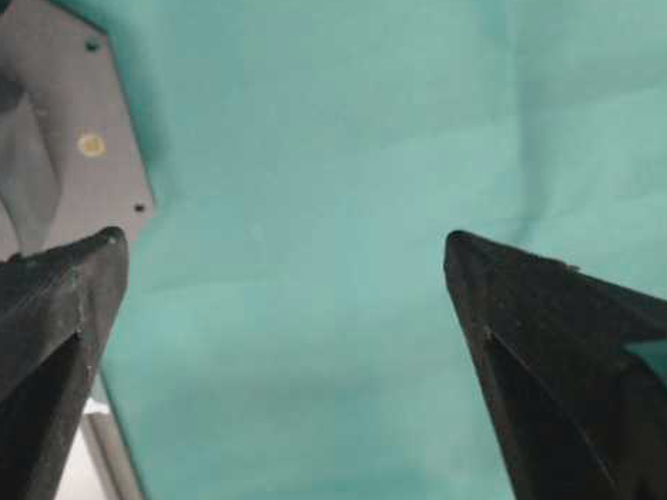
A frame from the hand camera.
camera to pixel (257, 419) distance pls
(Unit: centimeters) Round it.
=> Estimated at 51 centimeters.
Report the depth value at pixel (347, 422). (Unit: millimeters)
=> 523 millimeters or so.
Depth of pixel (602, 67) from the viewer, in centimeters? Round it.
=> Approximately 43 centimeters.
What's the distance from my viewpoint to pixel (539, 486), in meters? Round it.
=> 0.13 meters, roughly.
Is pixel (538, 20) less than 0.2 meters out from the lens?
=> no
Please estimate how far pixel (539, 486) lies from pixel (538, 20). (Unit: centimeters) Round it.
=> I'd say 33 centimeters.
